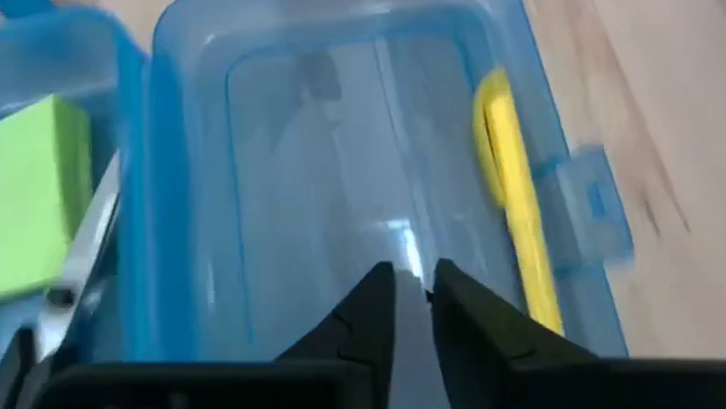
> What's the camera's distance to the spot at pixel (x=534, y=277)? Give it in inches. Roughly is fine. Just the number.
5
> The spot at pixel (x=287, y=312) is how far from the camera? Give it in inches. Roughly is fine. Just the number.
6
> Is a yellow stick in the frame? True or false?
True
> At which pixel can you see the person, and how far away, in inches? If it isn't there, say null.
null
